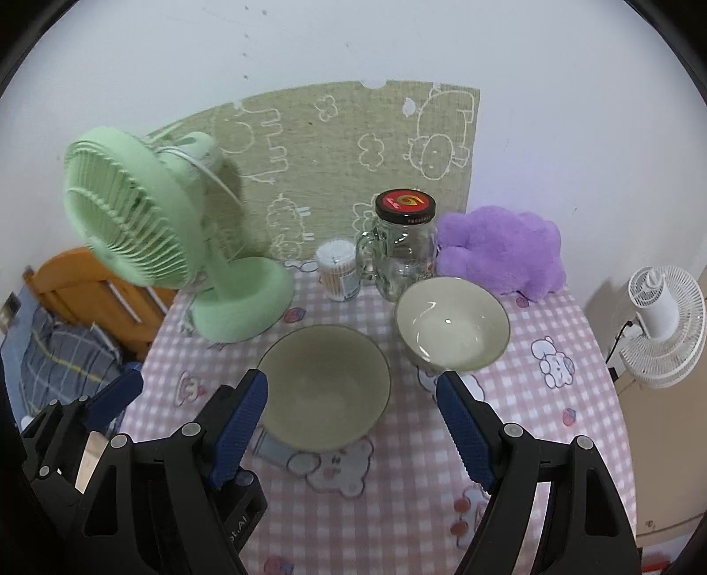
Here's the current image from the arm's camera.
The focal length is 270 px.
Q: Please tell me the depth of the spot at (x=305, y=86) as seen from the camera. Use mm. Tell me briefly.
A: Seen from the camera, the spot at (x=305, y=86) lies at a depth of 260 mm.
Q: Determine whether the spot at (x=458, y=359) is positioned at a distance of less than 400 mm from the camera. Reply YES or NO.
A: YES.
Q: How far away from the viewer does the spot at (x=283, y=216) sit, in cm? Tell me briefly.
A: In camera coordinates, the spot at (x=283, y=216) has a depth of 41.0 cm.
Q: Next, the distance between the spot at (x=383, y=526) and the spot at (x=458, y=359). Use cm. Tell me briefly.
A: The 3D distance between the spot at (x=383, y=526) and the spot at (x=458, y=359) comes to 20.3 cm.
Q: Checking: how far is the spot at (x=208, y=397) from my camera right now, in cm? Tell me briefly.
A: Relative to the camera, the spot at (x=208, y=397) sits at a depth of 29.9 cm.
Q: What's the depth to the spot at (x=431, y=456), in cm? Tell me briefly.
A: The camera is separated from the spot at (x=431, y=456) by 23.8 cm.
